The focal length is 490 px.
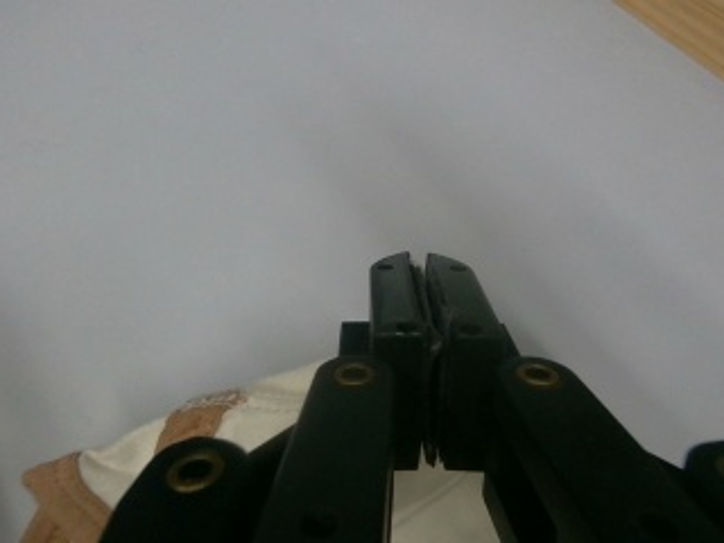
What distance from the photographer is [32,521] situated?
11.7 centimetres

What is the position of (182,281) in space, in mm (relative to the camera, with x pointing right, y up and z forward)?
(-59, -3, 161)

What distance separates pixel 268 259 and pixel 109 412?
6.5cm

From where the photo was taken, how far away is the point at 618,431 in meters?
0.06

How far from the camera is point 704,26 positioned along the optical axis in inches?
9.18

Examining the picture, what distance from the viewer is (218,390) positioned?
14.5 centimetres

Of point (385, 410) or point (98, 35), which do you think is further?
point (98, 35)

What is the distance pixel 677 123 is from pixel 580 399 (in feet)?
0.54

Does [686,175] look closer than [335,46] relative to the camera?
Yes

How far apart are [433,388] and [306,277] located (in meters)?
0.08

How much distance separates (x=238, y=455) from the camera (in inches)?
2.40

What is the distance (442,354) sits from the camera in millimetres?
81

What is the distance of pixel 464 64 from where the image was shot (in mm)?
198

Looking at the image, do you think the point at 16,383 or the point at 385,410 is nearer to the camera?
the point at 385,410

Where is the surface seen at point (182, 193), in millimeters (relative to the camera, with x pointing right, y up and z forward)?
(-64, 28, 176)

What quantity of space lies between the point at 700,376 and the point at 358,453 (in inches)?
5.19

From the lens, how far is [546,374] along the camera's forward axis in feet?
0.24

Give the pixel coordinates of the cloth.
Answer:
(229, 417)
